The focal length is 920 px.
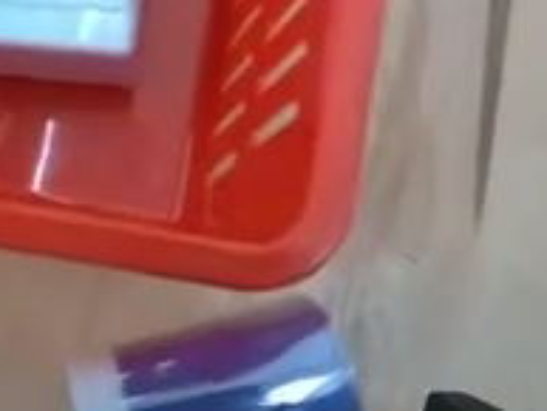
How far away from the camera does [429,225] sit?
15.0 centimetres

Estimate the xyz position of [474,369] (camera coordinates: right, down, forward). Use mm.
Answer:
(29, 25, 146)

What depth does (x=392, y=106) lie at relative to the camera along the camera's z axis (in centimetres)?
15.3

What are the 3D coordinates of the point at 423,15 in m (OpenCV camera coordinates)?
(0.023, -0.030, 0.156)

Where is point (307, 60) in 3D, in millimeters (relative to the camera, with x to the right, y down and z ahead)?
(3, -15, 100)

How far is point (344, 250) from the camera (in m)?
0.147

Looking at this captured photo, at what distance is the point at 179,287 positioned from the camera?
0.467ft

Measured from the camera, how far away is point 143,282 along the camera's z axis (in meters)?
0.142

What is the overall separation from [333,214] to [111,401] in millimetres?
40

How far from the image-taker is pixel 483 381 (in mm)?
146

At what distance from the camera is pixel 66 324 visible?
0.455 ft

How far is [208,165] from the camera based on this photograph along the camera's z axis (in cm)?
14.0

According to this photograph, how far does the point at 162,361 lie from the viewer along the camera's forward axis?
0.116m

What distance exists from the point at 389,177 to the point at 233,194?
0.124ft
